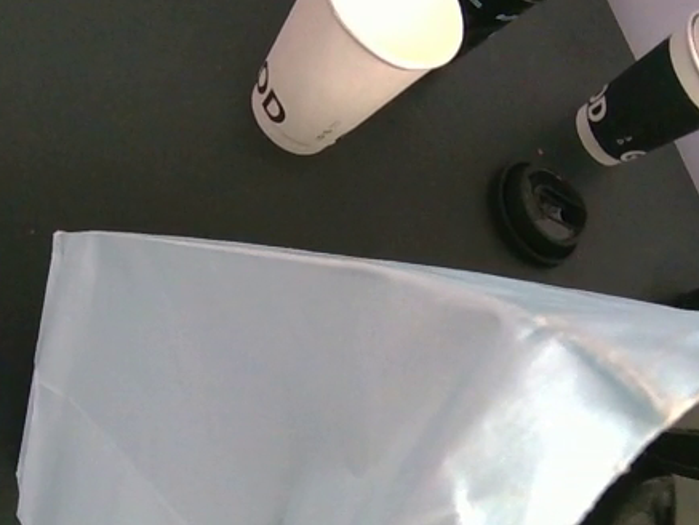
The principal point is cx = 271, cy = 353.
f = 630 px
Q1. Estimate where the black lid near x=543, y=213 is relative to the camera in 3D, returning x, y, z in mm with axes x right, y forward, z up.
A1. (207, 477, 107)

